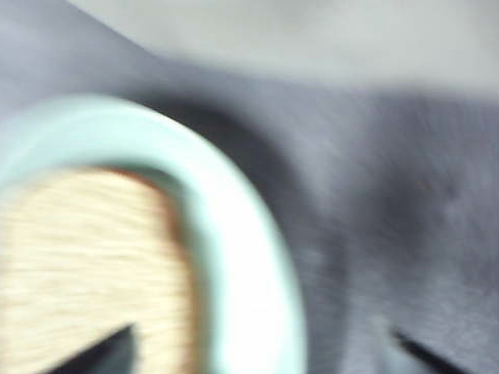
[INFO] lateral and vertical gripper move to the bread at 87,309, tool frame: 7.3cm left / 2.6cm down
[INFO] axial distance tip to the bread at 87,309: 6.1cm
